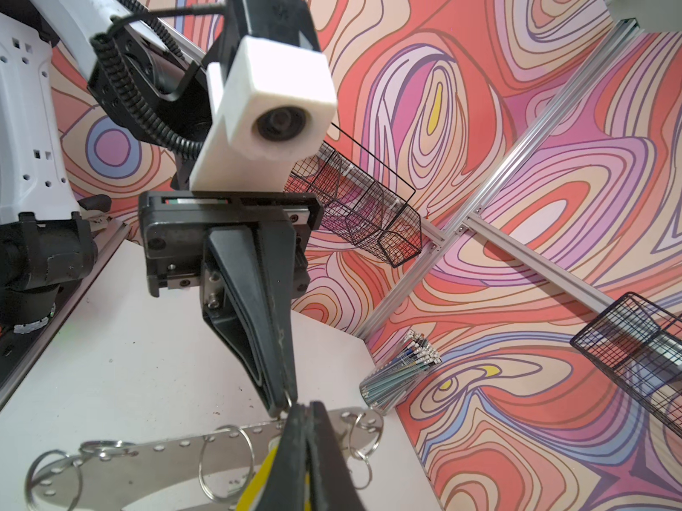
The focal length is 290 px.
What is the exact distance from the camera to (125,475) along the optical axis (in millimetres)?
103

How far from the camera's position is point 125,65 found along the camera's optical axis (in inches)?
7.30

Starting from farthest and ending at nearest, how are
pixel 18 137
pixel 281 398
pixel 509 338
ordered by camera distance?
pixel 509 338
pixel 18 137
pixel 281 398

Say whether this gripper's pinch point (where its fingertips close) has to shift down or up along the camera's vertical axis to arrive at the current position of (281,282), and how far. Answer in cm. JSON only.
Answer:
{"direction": "up", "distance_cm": 3.8}

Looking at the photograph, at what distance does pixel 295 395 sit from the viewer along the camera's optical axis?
0.116 meters

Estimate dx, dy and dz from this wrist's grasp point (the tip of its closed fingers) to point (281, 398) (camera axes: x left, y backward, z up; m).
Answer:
(0.010, -0.020, -0.004)

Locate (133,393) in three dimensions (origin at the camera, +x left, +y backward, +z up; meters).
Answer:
(0.278, -0.348, -0.173)

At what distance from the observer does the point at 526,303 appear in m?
0.678

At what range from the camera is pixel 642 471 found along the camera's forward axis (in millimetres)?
482

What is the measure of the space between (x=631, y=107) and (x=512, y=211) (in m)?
0.273

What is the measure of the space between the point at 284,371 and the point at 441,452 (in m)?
0.695

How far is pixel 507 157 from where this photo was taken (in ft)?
2.683

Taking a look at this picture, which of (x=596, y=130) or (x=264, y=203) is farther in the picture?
(x=596, y=130)

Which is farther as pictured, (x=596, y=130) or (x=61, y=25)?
(x=596, y=130)

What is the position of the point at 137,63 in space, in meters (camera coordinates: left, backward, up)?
(0.148, -0.189, 0.131)

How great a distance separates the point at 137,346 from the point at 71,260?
0.546 ft

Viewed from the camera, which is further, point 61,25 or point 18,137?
point 18,137

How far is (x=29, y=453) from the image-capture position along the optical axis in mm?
242

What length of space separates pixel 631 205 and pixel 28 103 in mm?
948

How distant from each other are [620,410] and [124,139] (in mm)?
975

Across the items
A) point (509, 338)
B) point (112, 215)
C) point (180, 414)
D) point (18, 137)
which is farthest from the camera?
point (509, 338)

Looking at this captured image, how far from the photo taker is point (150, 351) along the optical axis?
40.6 centimetres

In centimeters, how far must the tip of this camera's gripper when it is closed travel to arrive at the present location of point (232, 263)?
6.7

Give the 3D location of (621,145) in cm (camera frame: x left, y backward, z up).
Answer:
(-57.0, -68.0, 21.3)

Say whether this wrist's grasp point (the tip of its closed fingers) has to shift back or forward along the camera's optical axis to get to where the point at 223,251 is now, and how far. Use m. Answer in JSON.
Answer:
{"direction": "forward", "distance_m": 0.033}

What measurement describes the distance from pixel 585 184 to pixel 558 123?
0.189 metres

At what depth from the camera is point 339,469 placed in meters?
0.066
